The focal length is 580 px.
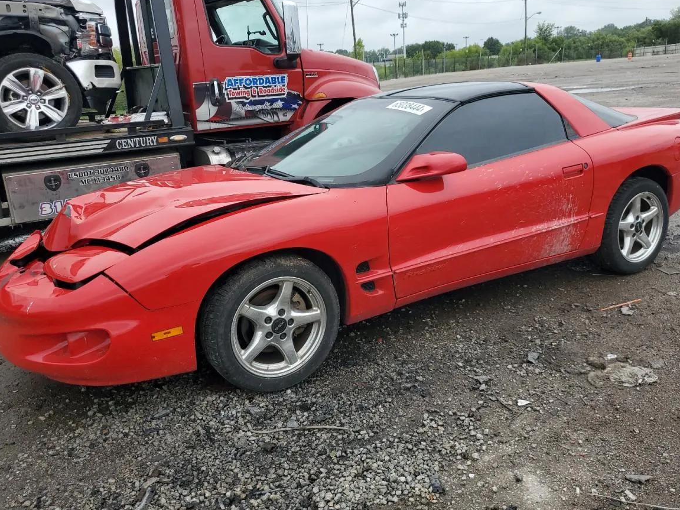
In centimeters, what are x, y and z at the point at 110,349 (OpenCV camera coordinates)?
(-100, 41, 253)

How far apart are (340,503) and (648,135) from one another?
3385 mm

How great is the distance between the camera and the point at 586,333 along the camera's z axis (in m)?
3.36

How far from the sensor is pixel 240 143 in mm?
6731

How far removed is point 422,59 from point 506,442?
72.5m

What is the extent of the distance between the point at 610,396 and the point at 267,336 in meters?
1.67

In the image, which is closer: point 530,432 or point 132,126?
point 530,432

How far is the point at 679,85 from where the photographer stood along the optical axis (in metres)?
17.8

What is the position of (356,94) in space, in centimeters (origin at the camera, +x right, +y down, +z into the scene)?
(21, -201, 719)

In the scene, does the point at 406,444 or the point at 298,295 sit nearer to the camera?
the point at 406,444

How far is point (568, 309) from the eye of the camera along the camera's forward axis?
3.67 meters

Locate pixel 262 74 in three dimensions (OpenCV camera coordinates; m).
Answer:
(-0.88, -2.06, 6.57)

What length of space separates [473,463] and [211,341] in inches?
49.9

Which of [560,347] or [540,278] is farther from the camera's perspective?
[540,278]

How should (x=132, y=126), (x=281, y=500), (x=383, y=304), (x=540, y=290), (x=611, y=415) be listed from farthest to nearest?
(x=132, y=126) > (x=540, y=290) > (x=383, y=304) > (x=611, y=415) > (x=281, y=500)

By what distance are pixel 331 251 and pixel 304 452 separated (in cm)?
98

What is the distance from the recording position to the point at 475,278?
3459mm

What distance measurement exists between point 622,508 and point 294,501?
3.92 ft

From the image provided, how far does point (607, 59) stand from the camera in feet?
197

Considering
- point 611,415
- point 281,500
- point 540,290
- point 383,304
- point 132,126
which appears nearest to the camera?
point 281,500

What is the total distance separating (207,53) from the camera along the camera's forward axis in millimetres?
6242

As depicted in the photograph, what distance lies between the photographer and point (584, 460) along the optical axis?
91.5 inches

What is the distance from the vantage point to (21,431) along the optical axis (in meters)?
2.71
